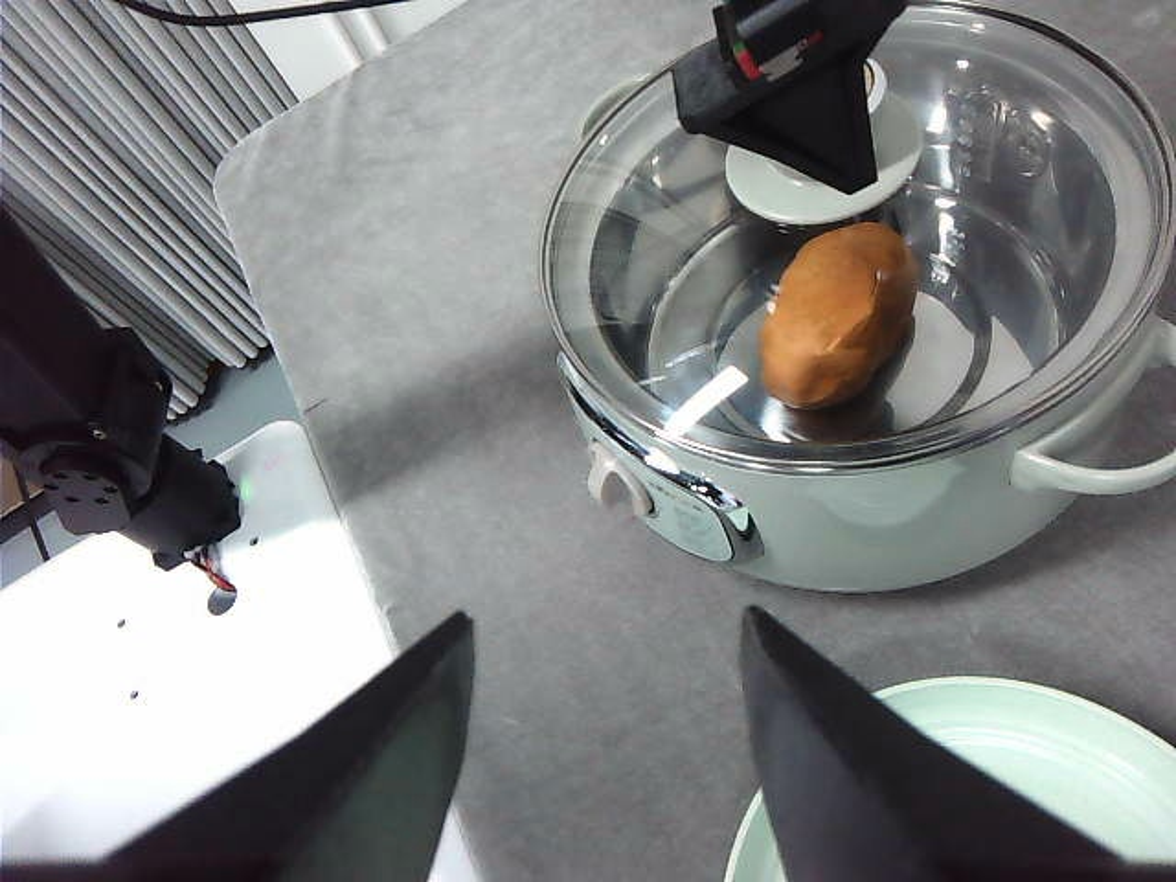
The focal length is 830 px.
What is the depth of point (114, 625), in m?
0.507
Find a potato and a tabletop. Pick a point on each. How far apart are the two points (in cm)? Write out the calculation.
Potato: pixel (842, 313), depth: about 35.0 cm
Tabletop: pixel (421, 241), depth: about 60.3 cm
Offset across the image: about 24.9 cm
Depth offset = 60.3 - 35.0 = 25.3 cm
Straight-line distance = sqrt(offset across the image^2 + depth offset^2) = sqrt(24.9^2 + 25.3^2) = 35.5 cm
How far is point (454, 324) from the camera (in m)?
0.553
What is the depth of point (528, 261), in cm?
56.2
